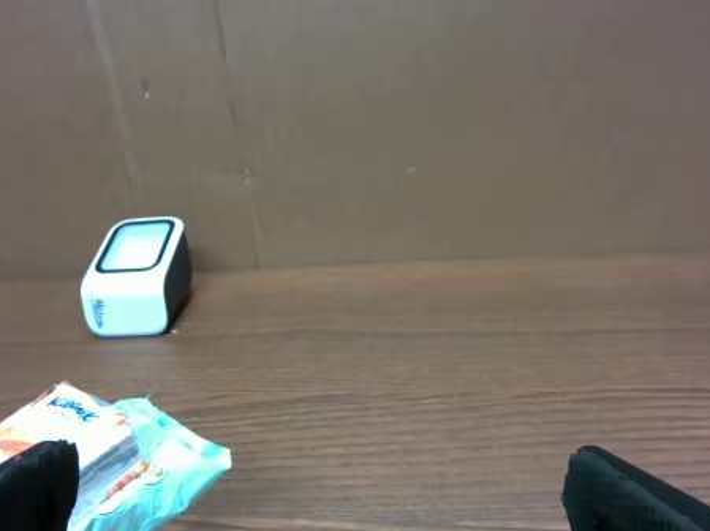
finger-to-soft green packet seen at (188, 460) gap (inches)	5.0
